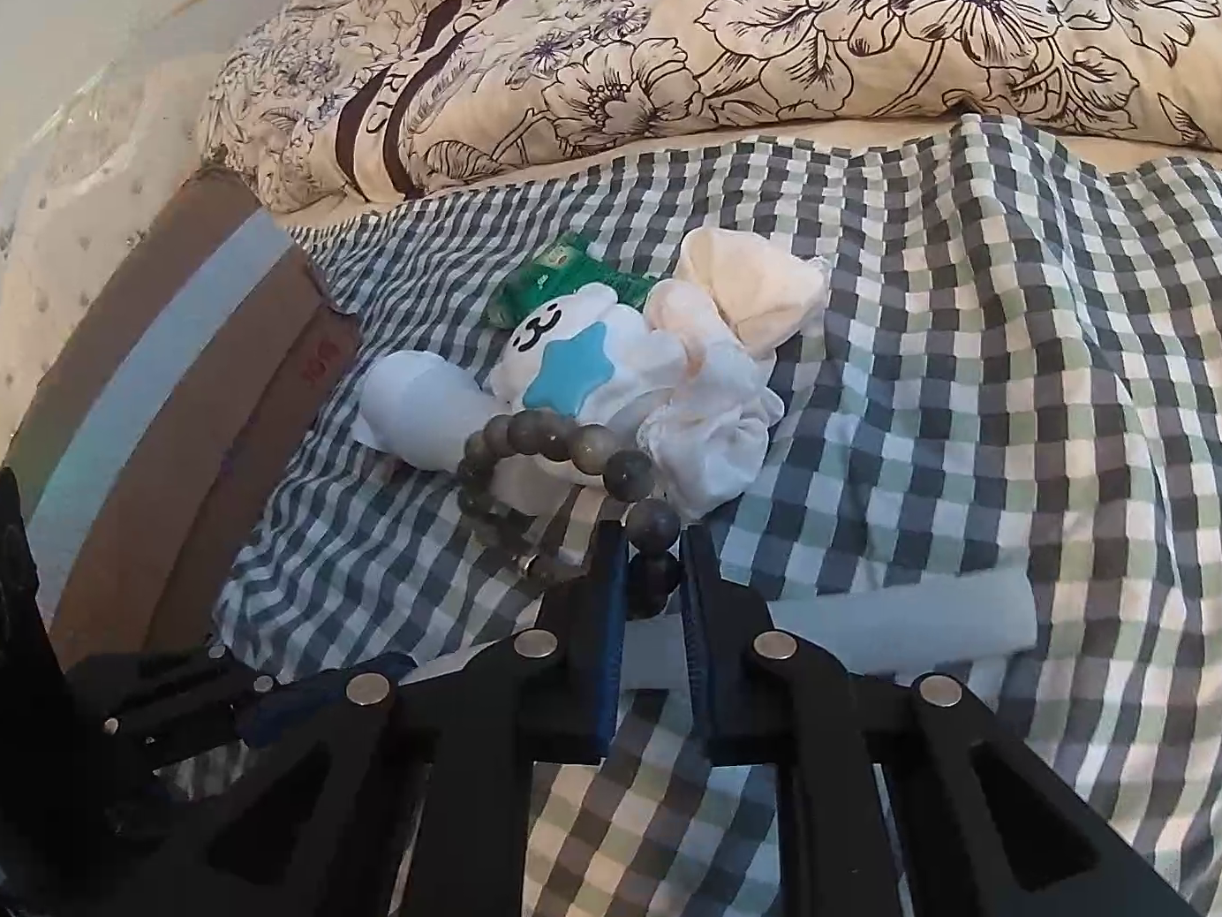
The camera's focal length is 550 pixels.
- Which sits in front relative to the camera, the green packet or the small white soft toy located at (586, 357)?
- the small white soft toy
- Looking at the small white soft toy located at (586, 357), how wide is it? (Unit: millimeters)
- 35 mm
